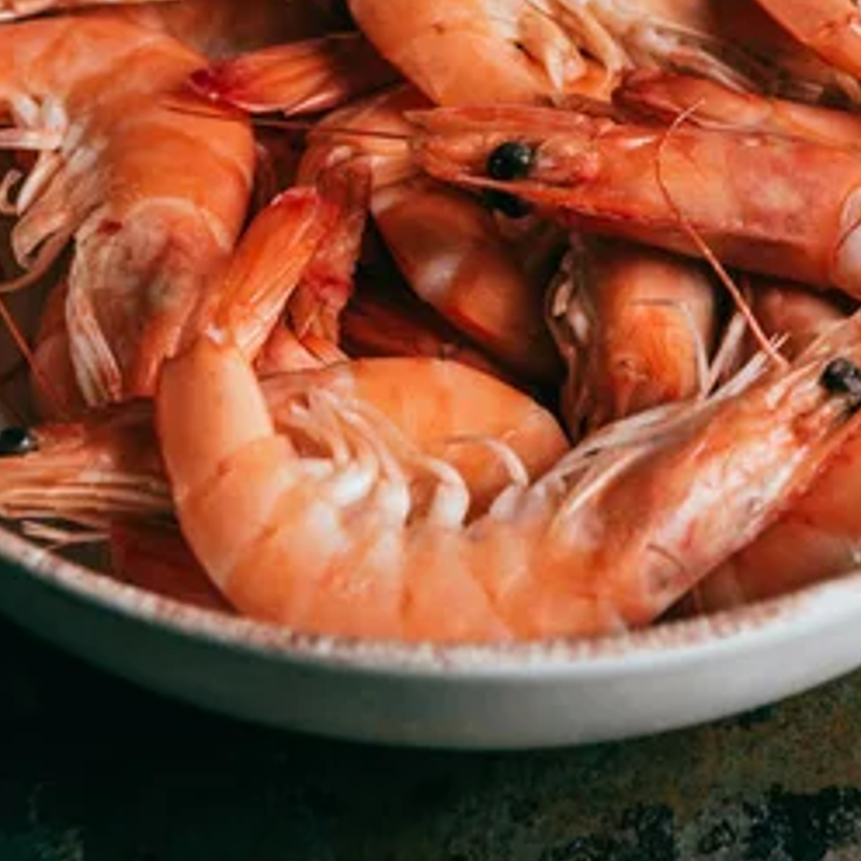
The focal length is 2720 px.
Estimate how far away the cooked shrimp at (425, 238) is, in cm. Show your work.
Endpoints: (319, 122), (554, 378)
Real size ≈ 5.3 cm
Size in the image = √((554 − 319)² + (378 − 122)²) = 348 px
Depth = focal length × real size ÷ size in the image = 2720 × 5.3 ÷ 348 = 41.4 cm
